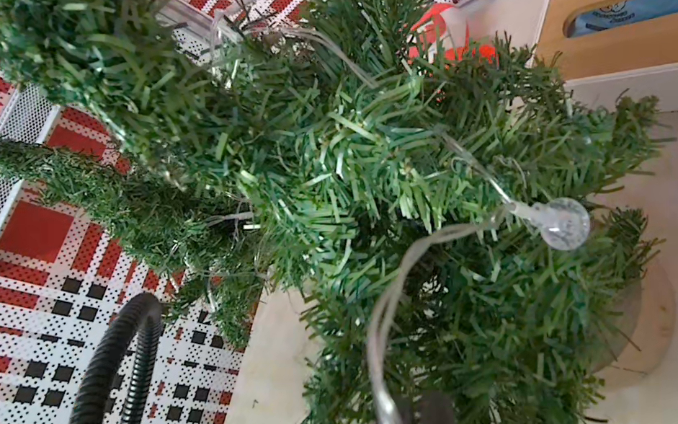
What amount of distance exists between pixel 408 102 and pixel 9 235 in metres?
0.781

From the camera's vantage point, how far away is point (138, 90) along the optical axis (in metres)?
0.178

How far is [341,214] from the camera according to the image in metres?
0.205

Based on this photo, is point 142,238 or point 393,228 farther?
point 142,238

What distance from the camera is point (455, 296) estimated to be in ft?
0.704

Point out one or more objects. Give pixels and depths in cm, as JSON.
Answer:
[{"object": "tissue box", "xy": [666, 13], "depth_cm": 32.5}]

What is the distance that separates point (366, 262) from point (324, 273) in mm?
20

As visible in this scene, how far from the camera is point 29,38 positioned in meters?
0.162

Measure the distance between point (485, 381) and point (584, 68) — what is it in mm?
296

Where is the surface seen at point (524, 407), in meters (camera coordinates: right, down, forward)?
(0.073, 0.069, 0.185)

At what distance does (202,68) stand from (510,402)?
17.1 cm

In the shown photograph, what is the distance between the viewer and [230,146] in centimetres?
20.3

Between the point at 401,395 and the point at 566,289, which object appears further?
the point at 401,395

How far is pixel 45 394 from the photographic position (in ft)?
2.577

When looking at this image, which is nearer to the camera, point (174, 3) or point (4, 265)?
point (4, 265)

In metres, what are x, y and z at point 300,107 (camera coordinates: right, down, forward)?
(-0.015, -0.044, 0.214)

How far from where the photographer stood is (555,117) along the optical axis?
0.186 m

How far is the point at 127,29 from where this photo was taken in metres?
0.171
